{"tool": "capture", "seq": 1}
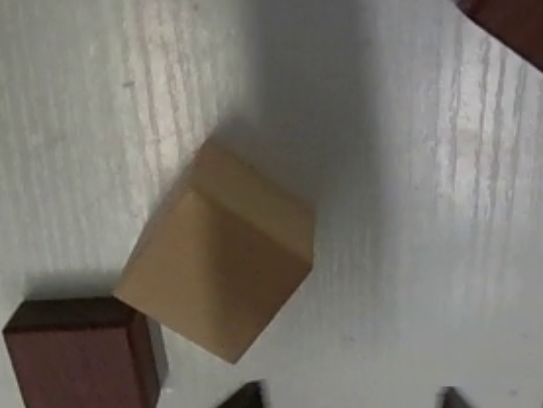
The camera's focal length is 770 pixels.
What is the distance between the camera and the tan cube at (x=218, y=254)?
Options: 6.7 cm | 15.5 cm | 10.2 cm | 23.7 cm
15.5 cm
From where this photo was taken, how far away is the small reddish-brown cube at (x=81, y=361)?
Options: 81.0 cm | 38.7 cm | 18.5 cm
18.5 cm
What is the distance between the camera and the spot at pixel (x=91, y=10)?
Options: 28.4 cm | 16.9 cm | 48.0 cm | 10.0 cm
16.9 cm
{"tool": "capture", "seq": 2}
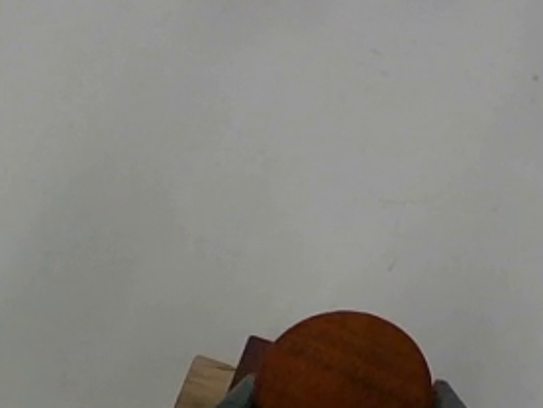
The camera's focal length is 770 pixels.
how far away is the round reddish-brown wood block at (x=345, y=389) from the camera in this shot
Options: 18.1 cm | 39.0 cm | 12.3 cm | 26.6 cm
12.3 cm
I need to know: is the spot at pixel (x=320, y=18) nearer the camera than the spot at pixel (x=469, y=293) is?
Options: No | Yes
No
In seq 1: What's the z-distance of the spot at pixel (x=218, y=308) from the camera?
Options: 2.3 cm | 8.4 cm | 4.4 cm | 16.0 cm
16.0 cm
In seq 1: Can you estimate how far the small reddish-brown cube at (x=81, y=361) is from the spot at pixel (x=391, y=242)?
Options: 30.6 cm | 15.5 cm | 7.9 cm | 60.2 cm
7.9 cm
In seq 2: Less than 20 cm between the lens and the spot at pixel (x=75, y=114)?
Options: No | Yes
No
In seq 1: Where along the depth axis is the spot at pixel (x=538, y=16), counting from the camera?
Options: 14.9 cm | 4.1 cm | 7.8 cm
14.9 cm
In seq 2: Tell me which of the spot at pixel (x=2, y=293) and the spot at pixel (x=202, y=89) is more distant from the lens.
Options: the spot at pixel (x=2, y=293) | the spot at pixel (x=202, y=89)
the spot at pixel (x=202, y=89)
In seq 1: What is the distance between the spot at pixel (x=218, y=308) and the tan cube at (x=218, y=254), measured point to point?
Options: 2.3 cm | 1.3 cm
1.3 cm
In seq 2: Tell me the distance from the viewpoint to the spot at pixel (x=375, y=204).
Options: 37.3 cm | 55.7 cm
37.3 cm
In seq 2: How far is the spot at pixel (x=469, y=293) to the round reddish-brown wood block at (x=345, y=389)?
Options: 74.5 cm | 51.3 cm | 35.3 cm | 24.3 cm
24.3 cm
